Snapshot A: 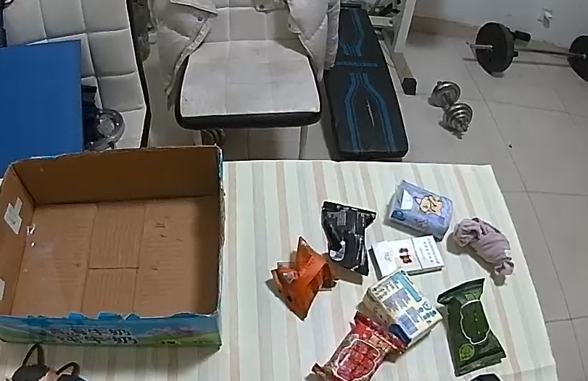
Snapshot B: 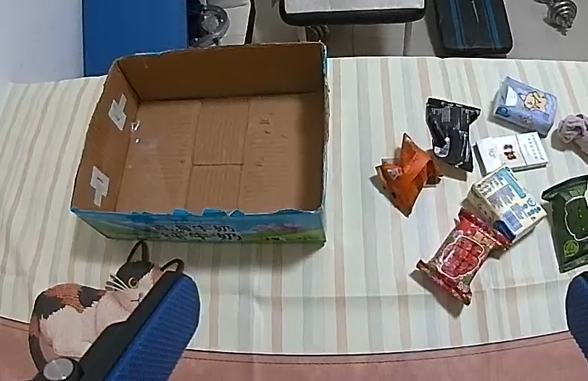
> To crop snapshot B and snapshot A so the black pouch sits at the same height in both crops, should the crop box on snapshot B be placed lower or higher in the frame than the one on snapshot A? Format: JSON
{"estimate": "higher"}
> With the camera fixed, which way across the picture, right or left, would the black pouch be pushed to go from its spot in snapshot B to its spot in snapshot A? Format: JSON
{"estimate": "left"}
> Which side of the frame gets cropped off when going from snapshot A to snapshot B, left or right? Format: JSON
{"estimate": "right"}
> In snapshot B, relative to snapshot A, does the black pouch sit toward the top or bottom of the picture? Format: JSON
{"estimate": "top"}
